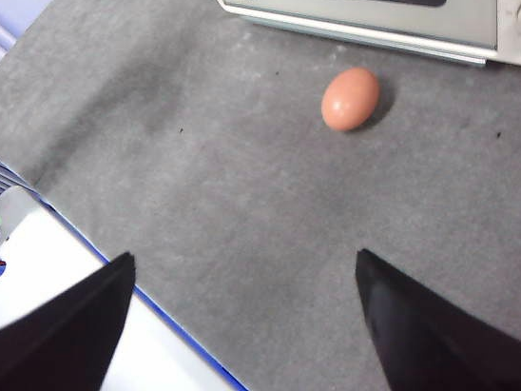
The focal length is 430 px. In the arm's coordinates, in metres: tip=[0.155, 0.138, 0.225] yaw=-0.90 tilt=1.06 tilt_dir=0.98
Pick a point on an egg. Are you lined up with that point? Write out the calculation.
Egg: at (351, 100)
Where the gripper would land if lowered straight down: (399, 372)
Offset right in the picture ≈ 0.010 m (measured parallel to the ground, though from here the point appears left of the landing spot)
Offset up in the picture ≈ 0.195 m
Picture right, in the arm's axes = (cos(yaw), sin(yaw)) = (cos(-0.90), sin(-0.90)) = (0.622, -0.783)
Picture up, in the arm's axes = (-sin(yaw), cos(yaw)) = (0.783, 0.622)
Move = offset right × picture right + offset up × picture up = 0.010 × (0.622, -0.783) + 0.195 × (0.783, 0.622) = (0.159, 0.113) m
New position = tip + move = (0.155, 0.138) + (0.159, 0.113) = (0.314, 0.251) m
Distance to move = √(0.159² + 0.113²) = 0.195 m
Lined up (within 0.02 m)? 0.195 ≥ 0.02, so no
